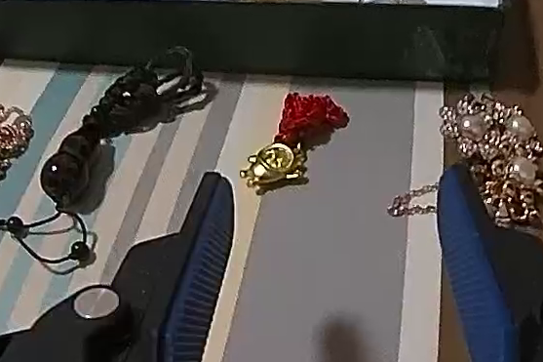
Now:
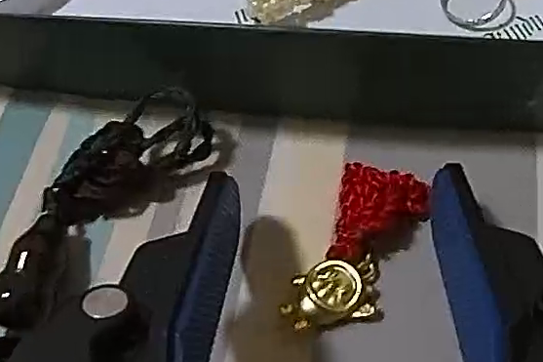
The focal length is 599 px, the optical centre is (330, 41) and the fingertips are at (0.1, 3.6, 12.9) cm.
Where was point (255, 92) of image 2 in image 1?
[232, 60]
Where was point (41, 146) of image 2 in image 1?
[81, 94]
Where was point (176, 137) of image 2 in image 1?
[178, 78]
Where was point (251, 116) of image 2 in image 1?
[228, 74]
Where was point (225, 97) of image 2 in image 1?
[212, 62]
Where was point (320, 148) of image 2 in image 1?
[272, 89]
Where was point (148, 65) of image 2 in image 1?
[163, 34]
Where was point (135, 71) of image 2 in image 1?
[153, 40]
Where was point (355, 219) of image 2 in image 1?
[292, 122]
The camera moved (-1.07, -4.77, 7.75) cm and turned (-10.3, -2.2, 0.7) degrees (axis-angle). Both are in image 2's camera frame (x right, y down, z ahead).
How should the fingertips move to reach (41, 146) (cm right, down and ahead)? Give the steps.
Match in image 1: (81, 94)
Lens distortion: large, but it mostly cancels out here
Corrected for the turn = (81, 94) rotated by (10.3, 2.2, -0.7) degrees = (108, -11)
Parallax in y = -11 - 146 = -157 px
Pixels from centre = -11 - 41 = -52 px
Depth = (focal length * move down - pixels from centre * move ahead) / parallax = (599 * (-4.77) - (-52) * 7.75) / (-157) = (-2857.23 - (-403)) / (-157) = -2454.23 / (-157) = 15.6 cm
Right of the camera ≈ -8.3 cm
Down from the camera ≈ 3.0 cm
From the fingertips = (right, down, depth) - fingertips = (-8.3, 3.0, 15.6) - (0.1, 3.6, 12.9) = (-8.4, -0.6, 2.7) cm
Between the fingers? no
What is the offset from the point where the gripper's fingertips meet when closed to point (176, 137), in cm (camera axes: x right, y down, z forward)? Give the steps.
Match in image 1: (178, 78)
Lens distortion: small
Corrected for the turn = (178, 78) rotated by (10.3, 2.2, -0.7) degrees = (201, -28)
Parallax in y = -28 - 137 = -165 px
Pixels from centre = -28 - 41 = -69 px
Depth = (focal length * move down - pixels from centre * move ahead) / parallax = (599 * (-4.77) - (-69) * 7.75) / (-165) = (-2857.23 - (-534.75)) / (-165) = -2322.48 / (-165) = 14.1 cm
Right of the camera = (x - centre x) * depth / focal length = (176 - 330) * 14.1 / 599 = -3.6 cm
Down from the camera = (y - centre y) * depth / focal length = (137 - 41) * 14.1 / 599 = 2.3 cm
From the fingertips = (right, down, depth) - fingertips = (-3.6, 2.3, 14.1) - (0.1, 3.6, 12.9) = (-3.7, -1.3, 1.2) cm
Between the fingers? maybe
